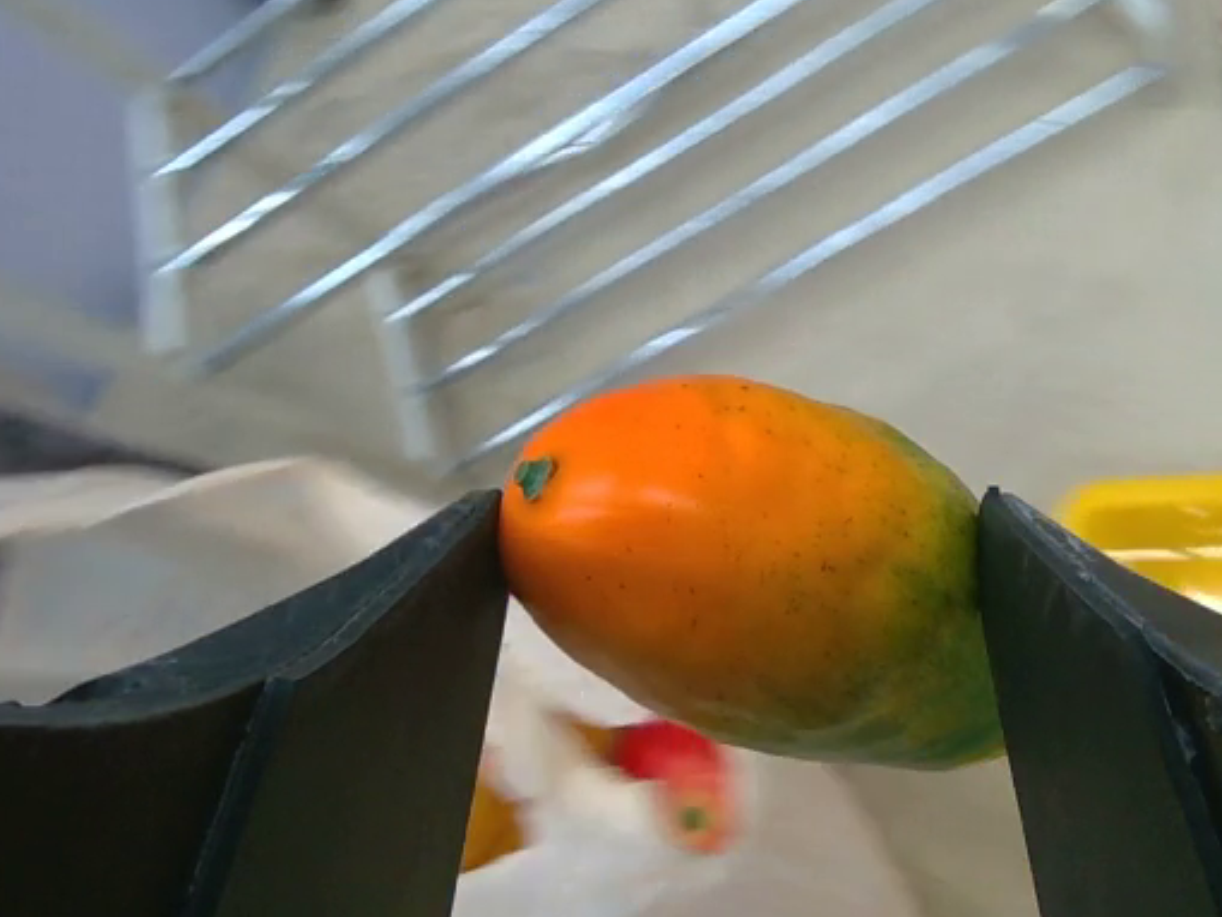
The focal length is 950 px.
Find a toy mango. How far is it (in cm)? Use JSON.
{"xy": [762, 558], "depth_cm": 12.3}
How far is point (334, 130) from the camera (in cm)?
71.3
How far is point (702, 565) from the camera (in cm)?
12.1
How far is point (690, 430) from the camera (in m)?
0.128
